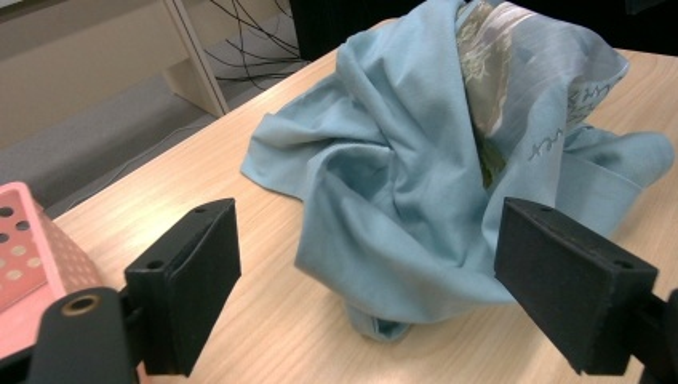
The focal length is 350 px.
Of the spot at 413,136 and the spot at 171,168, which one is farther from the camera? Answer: The spot at 171,168.
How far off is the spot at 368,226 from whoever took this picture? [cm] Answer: 17.4cm.
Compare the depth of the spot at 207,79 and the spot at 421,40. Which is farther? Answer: The spot at 207,79.
